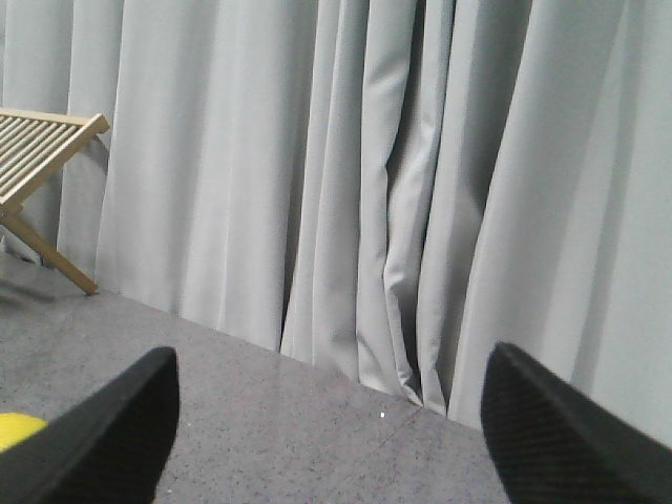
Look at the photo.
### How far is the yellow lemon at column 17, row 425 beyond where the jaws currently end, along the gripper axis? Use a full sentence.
The axial distance from the jaws to the yellow lemon at column 17, row 425 is 14.8 centimeters.

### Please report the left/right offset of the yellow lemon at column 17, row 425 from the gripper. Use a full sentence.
Taken left-right from the claw, the yellow lemon at column 17, row 425 is located 18.5 centimeters left.

